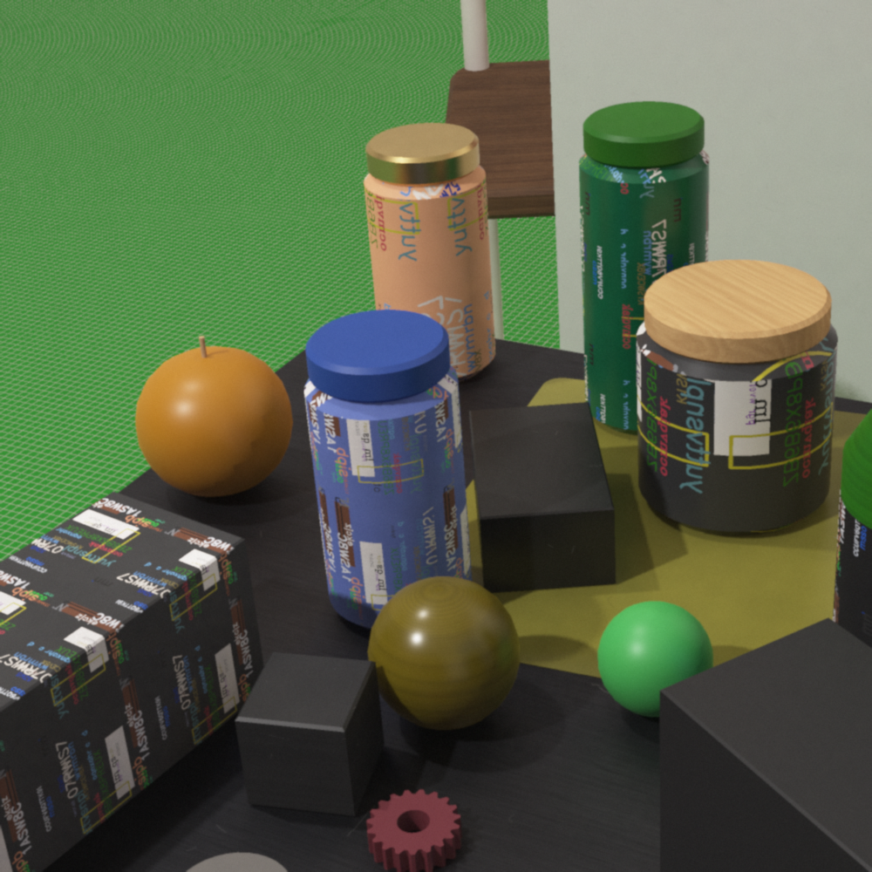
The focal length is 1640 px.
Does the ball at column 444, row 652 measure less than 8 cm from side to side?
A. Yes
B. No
A

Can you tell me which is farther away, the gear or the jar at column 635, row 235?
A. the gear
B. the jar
B

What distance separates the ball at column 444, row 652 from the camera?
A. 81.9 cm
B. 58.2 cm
B

